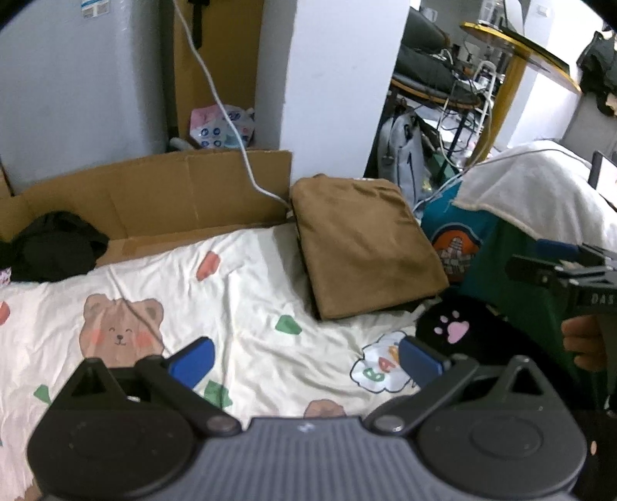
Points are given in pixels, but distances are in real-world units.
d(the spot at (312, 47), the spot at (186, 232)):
53.8cm
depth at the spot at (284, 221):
74.8cm
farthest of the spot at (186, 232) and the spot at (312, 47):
the spot at (186, 232)
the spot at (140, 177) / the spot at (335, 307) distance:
51.6cm
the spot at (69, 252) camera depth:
52.6cm
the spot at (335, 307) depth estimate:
54.1cm
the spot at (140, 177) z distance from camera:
54.0cm
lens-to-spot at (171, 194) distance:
60.2cm
